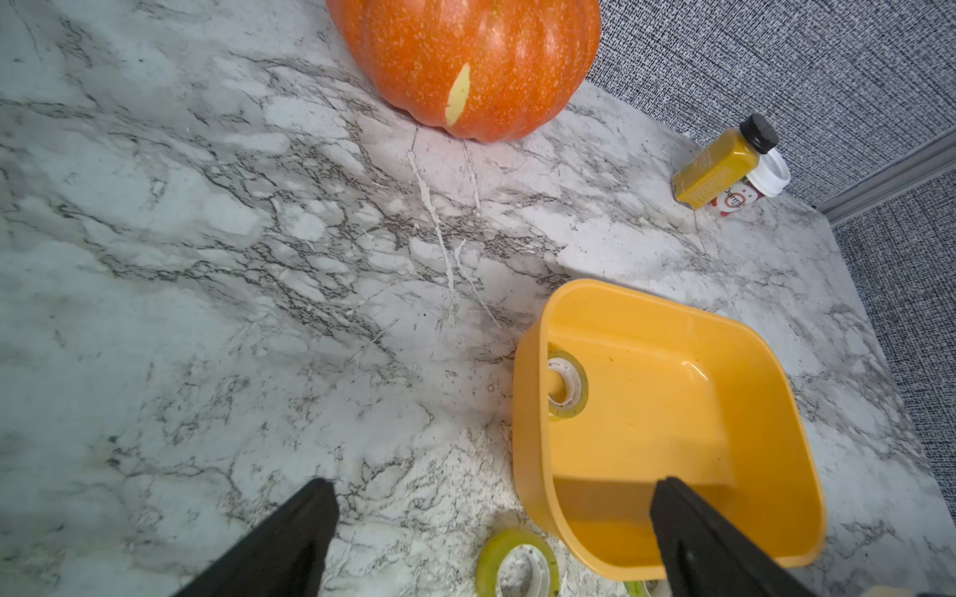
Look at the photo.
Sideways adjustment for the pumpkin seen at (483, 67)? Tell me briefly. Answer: Estimate: 0.3cm to the left.
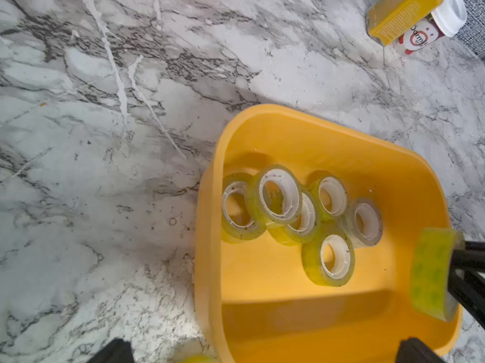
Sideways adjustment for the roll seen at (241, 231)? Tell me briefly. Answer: Estimate: 1.2cm to the left.
